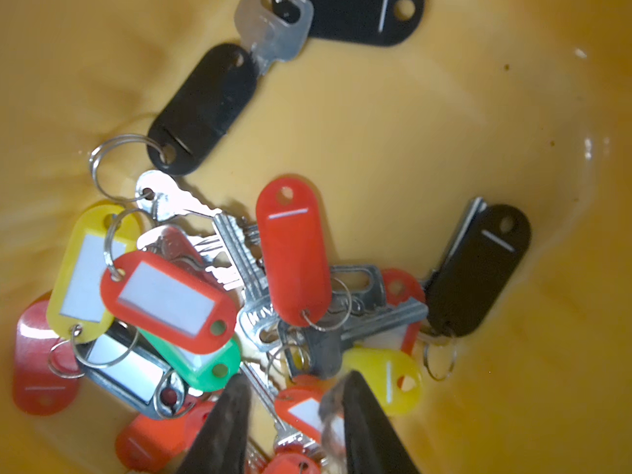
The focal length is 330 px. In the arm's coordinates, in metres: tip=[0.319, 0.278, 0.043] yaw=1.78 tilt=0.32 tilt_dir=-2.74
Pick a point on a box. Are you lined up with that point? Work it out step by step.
Box: at (546, 105)
Going straight down, the gripper lands at: (302, 337)
Error right in the picture ≈ 0.080 m
Error up in the picture ≈ 0.076 m
Picture right, in the arm's axes = (cos(yaw), sin(yaw)) = (cos(1.78), sin(1.78)) = (-0.208, 0.978)
Picture up, in the arm's axes = (-sin(yaw), cos(yaw)) = (-0.978, -0.208)
Move = error right × picture right + error up × picture up = 0.080 × (-0.208, 0.978) + 0.076 × (-0.978, -0.208) = (-0.091, 0.062) m
Goal = tip + move = (0.319, 0.278) + (-0.091, 0.062) = (0.228, 0.340) m
Distance to move = √((-0.091)² + 0.062²) = 0.110 m
Lined up (within 0.02 m)? 0.110 ≥ 0.02, so no
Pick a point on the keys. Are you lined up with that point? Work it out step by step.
Keys: at (252, 279)
Going straight down, the gripper lands at: (302, 337)
Error right in the picture ≈ -0.019 m
Error up in the picture ≈ 0.017 m
Picture right, in the arm's axes = (cos(yaw), sin(yaw)) = (cos(1.78), sin(1.78)) = (-0.208, 0.978)
Picture up, in the arm's axes = (-sin(yaw), cos(yaw)) = (-0.978, -0.208)
Move = error right × picture right + error up × picture up = -0.019 × (-0.208, 0.978) + 0.017 × (-0.978, -0.208) = (-0.013, -0.022) m
Goal = tip + move = (0.319, 0.278) + (-0.013, -0.022) = (0.306, 0.256) m
Distance to move = √((-0.013)² + (-0.022)²) = 0.026 m
Lined up (within 0.02 m)? 0.026 ≥ 0.02, so no
